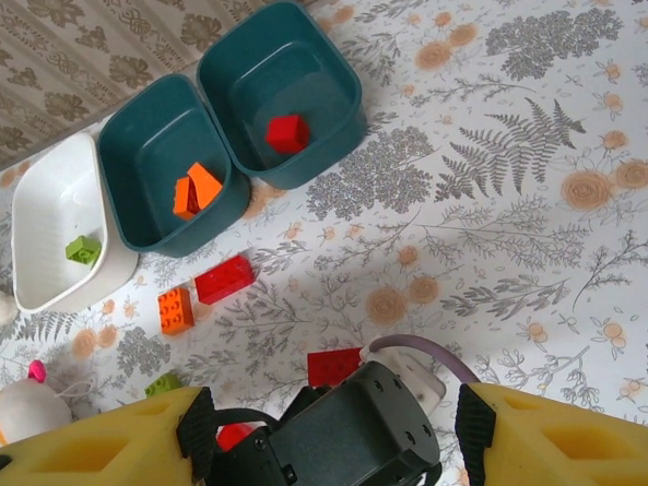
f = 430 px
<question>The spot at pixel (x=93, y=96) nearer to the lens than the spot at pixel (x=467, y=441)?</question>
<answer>no</answer>
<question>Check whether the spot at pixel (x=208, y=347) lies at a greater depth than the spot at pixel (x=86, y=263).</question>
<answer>no</answer>
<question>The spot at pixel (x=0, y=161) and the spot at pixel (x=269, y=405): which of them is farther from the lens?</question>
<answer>the spot at pixel (x=0, y=161)</answer>
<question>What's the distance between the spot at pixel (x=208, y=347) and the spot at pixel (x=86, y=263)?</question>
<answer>about 248mm</answer>
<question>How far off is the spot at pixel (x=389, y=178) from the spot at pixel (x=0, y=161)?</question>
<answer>about 781mm</answer>
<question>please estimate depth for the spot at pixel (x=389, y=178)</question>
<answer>about 471mm</answer>
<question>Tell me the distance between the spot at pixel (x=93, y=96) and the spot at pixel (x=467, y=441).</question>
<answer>about 818mm</answer>
